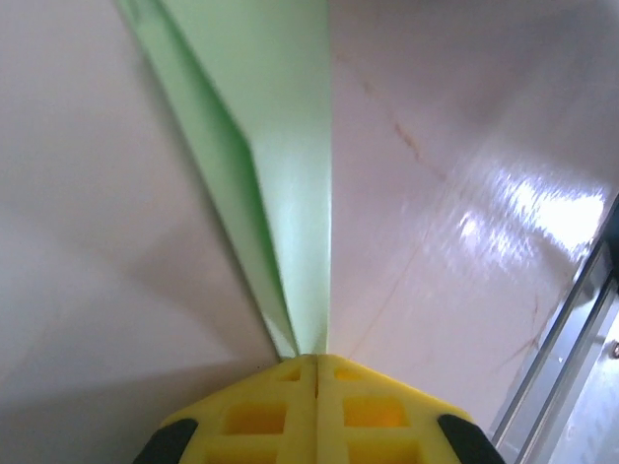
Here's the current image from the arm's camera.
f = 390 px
**Which one is less deep in the scene, the point at (496, 379) or the point at (194, 432)?**
The point at (194, 432)

**Work out how far the point at (209, 364) is from the camera's viewpoint.**
0.080 meters

**I want to know how far the point at (497, 397) is from the camera.**
0.153 meters

**Is the point at (568, 326) less than 0.3 meters out from the lens? Write 1 for yes and 0 for no.**
1

**What's the camera's distance to the point at (611, 133)?**
0.184 meters

**What distance is there between the point at (568, 326) and the point at (194, 432)?**
0.191 meters

